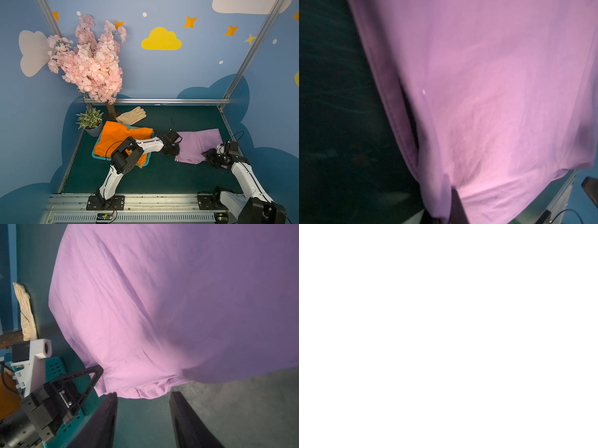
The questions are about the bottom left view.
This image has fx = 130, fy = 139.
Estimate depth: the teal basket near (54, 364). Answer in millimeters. 354 mm.
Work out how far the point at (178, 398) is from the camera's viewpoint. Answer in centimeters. 8.7 cm.
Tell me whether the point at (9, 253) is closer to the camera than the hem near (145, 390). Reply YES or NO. NO.
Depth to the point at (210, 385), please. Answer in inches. 5.6 in.
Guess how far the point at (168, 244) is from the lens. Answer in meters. 0.109 m.
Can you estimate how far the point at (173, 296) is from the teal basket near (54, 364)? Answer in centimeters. 40.2 cm.
